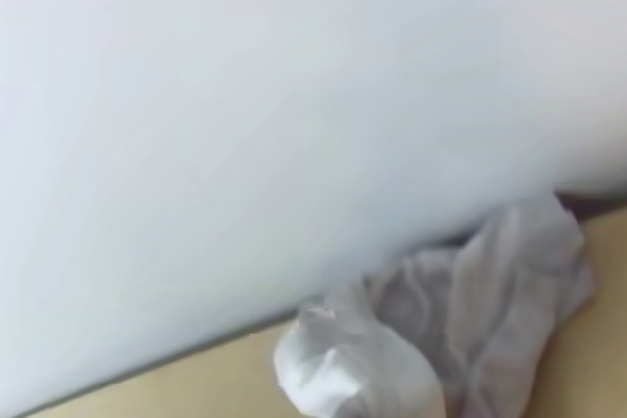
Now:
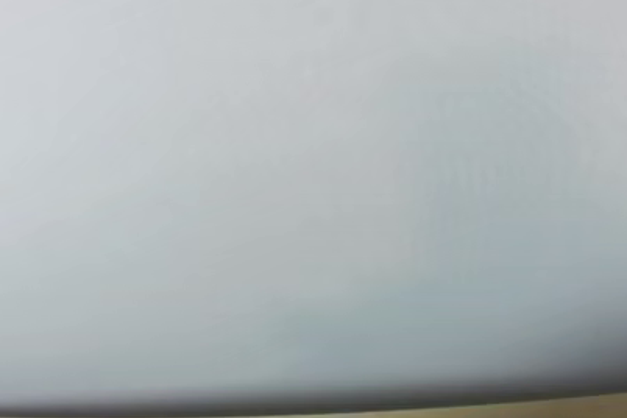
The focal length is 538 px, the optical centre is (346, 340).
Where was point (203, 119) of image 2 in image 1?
[278, 187]
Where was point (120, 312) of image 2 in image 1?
[249, 276]
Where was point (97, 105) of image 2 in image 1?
[224, 193]
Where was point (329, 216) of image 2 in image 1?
[344, 208]
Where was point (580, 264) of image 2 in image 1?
[463, 194]
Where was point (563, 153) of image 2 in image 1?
[438, 156]
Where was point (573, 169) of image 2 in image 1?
[444, 161]
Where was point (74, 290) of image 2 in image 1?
[221, 274]
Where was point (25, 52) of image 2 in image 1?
[177, 179]
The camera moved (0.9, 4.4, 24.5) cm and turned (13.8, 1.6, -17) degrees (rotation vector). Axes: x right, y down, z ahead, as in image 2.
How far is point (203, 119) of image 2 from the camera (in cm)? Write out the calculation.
In image 1: (278, 187)
Lens distortion: too large to triangulate
Depth by eye ~ 17.0 cm
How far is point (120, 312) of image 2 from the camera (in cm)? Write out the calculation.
In image 1: (249, 276)
Lens distortion: too large to triangulate
Depth by eye ~ 23.7 cm
